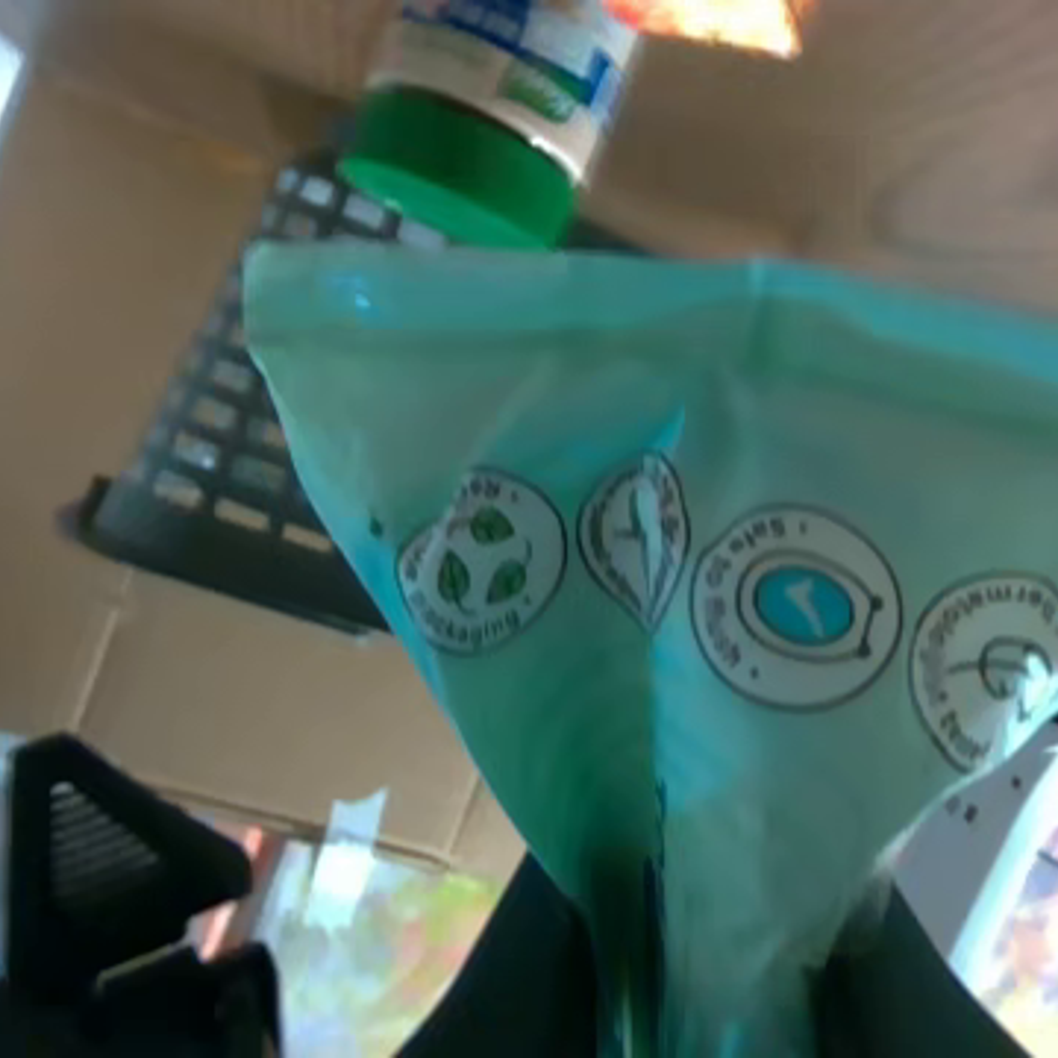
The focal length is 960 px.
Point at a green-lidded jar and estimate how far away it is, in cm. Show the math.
Pixel: (492, 86)
Edge pixels: (375, 68), (597, 145)
Span in the image = √((597 − 375)² + (145 − 68)²) = 235 px
True span ≈ 6.3 cm
Distance from the camera = focal length × true span / span in the image = 960 × 6.3 / 235 = 25.7 cm
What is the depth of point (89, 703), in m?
0.904
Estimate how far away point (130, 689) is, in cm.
91.4
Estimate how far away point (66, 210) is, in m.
0.852
